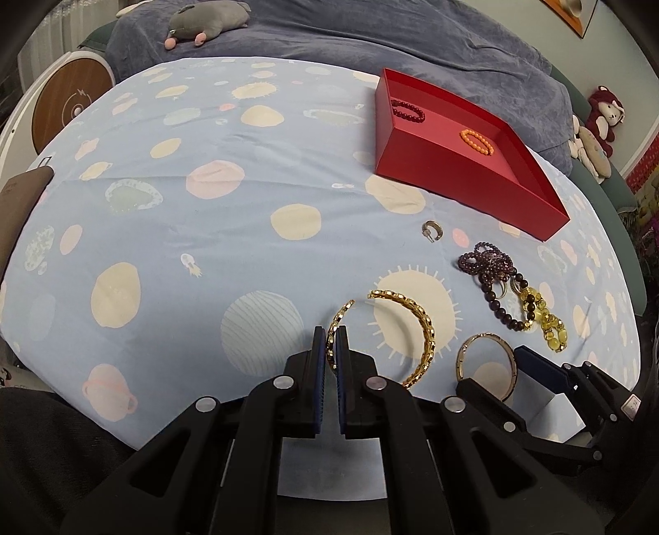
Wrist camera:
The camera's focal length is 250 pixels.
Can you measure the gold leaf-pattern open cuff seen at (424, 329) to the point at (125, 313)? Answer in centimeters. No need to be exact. approx 18cm
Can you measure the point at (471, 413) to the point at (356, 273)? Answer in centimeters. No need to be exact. approx 11cm
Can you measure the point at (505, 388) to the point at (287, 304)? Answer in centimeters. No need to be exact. approx 17cm
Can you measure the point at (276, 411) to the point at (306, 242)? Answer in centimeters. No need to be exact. approx 12cm
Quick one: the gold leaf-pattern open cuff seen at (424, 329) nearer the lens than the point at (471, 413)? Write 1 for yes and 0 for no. 0
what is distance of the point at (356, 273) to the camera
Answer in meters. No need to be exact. 0.16m.
